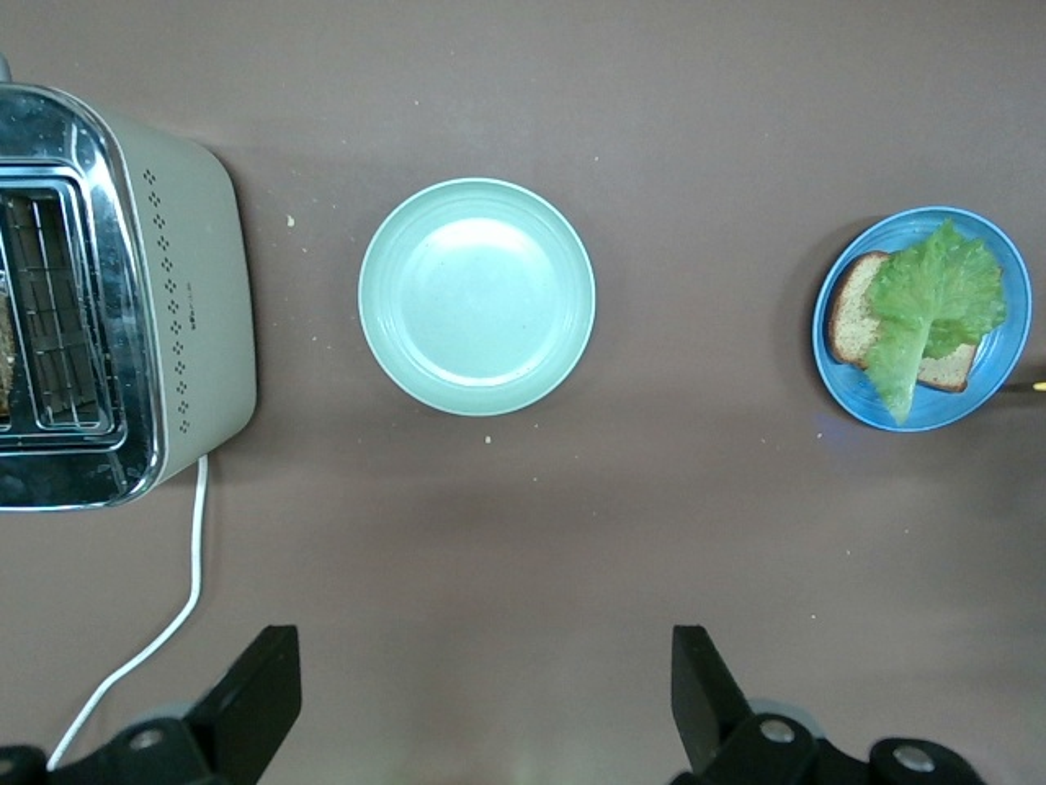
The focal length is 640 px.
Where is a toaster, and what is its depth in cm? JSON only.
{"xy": [128, 327], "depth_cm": 36.9}
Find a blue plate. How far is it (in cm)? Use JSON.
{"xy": [935, 408], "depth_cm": 58.4}
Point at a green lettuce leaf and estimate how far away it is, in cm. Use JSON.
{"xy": [935, 295], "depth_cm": 52.7}
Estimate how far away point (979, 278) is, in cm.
53.5
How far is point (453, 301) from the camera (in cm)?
54.7
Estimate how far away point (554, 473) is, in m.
0.594
